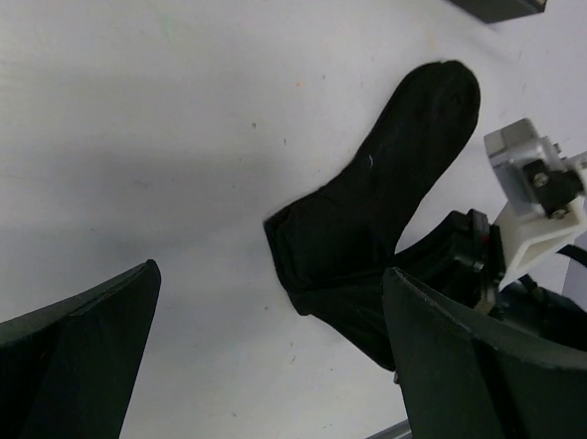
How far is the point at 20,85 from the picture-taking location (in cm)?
17.0

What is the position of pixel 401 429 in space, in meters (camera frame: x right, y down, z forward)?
(0.116, 0.225, 0.411)

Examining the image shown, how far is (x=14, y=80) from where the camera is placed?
16.8 centimetres

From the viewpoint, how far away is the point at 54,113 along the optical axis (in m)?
0.18

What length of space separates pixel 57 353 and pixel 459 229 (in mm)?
200

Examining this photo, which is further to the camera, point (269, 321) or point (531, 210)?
point (269, 321)

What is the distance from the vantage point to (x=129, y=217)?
20.8 cm

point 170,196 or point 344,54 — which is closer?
point 170,196

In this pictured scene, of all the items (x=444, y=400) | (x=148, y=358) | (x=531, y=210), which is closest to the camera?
(x=444, y=400)

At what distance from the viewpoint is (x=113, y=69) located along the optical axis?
190mm

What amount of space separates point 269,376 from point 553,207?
0.710ft

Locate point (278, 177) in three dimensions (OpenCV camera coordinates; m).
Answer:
(-0.010, -0.028, 0.260)

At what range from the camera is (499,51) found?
0.39 meters

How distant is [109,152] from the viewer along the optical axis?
0.645 ft

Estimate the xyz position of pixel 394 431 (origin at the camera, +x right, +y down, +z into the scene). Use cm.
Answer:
(10.7, 22.4, 40.6)

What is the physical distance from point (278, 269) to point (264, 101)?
11.3cm

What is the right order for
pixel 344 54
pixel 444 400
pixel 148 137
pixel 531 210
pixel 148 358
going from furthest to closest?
pixel 344 54 → pixel 148 358 → pixel 148 137 → pixel 531 210 → pixel 444 400

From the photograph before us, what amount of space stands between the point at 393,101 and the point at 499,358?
0.27 m

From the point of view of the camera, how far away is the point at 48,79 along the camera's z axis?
0.575 ft

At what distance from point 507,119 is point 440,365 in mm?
407

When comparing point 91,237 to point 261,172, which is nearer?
point 91,237

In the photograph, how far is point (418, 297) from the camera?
0.364 feet

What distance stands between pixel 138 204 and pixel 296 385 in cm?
19.5
